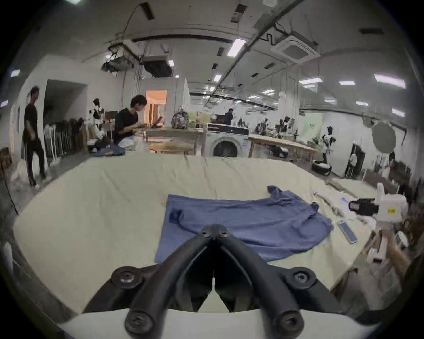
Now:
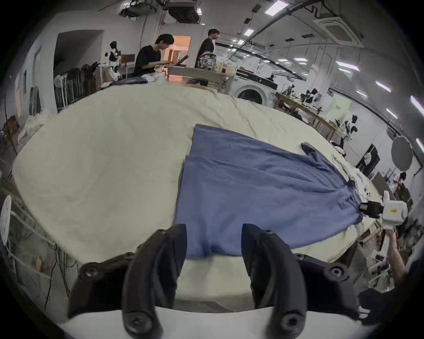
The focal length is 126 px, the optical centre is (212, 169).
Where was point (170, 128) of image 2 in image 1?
[139, 222]
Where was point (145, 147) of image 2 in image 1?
[121, 244]
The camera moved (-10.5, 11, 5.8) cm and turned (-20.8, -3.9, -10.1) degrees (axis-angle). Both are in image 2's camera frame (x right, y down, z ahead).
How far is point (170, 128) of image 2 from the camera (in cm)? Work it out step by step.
Match in image 1: (139, 222)
Lens distortion: too large to triangulate
Estimated depth ≈ 32.2 cm
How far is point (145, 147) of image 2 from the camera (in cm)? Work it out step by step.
Match in image 1: (121, 244)
Lens distortion: too large to triangulate
Estimated depth ≈ 25.5 cm
